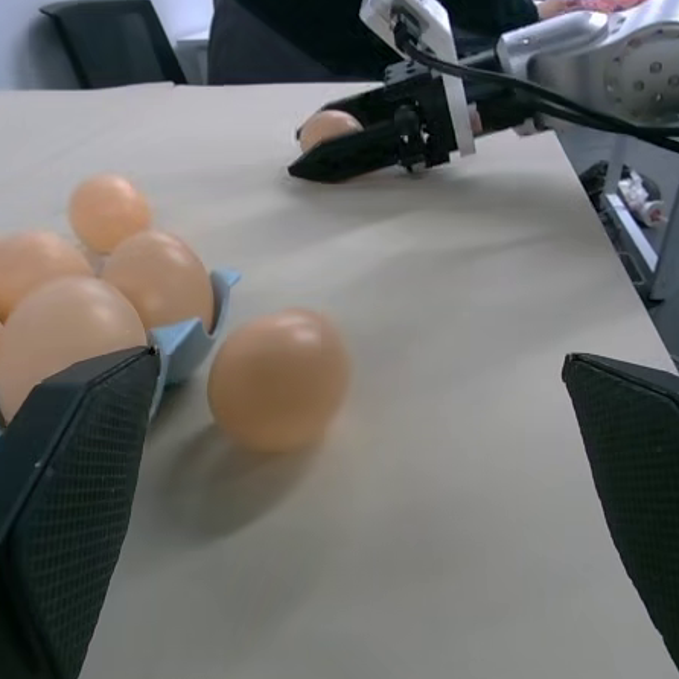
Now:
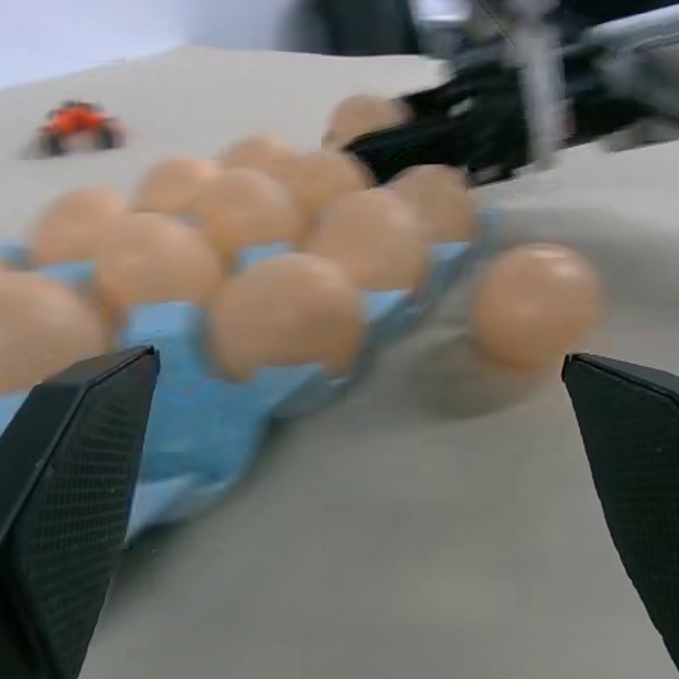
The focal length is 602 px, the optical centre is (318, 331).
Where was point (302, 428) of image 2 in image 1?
hidden
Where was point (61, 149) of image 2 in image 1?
out of view
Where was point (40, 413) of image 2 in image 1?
on the gripper
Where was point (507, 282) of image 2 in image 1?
[245, 364]
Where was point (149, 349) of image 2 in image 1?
on the gripper
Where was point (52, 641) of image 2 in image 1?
on the gripper
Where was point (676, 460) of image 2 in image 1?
on the gripper
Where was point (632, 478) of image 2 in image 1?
on the gripper
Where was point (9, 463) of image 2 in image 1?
on the gripper
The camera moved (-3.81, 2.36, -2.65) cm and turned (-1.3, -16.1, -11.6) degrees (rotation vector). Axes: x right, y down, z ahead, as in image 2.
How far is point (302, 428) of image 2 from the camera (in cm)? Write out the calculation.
Match in image 1: hidden, so can't triangulate
Depth ≈ 20.6 cm
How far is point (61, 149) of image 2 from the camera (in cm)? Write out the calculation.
Match in image 1: out of view, so can't triangulate
Depth ≈ 46.8 cm
